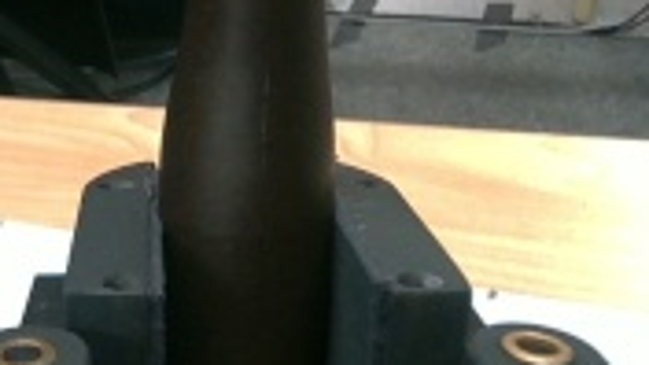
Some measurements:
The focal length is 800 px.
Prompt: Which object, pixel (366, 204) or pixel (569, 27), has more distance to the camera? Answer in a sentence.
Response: Out of pixel (366, 204) and pixel (569, 27), the one further from the camera is pixel (569, 27).

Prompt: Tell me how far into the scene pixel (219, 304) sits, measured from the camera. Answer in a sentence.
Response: Measured from the camera, pixel (219, 304) is 9.1 centimeters away.

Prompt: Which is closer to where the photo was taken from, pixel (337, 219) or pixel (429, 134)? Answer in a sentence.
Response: Looking at pixel (337, 219) and pixel (429, 134), the camera sits closer to pixel (337, 219).

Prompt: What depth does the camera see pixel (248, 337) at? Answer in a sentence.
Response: Measured from the camera, pixel (248, 337) is 9.2 centimeters away.

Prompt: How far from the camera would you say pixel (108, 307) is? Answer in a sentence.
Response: In this image, the depth of pixel (108, 307) is roughly 7.6 centimeters.

